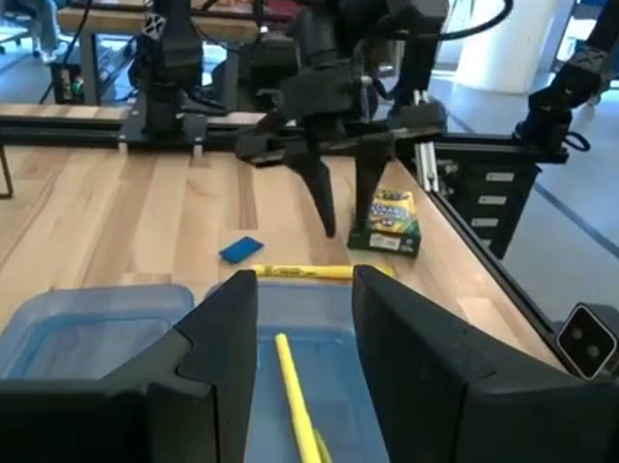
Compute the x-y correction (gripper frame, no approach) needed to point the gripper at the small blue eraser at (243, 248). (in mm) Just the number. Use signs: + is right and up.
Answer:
(-29, -151)
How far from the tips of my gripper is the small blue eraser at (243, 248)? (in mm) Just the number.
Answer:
377
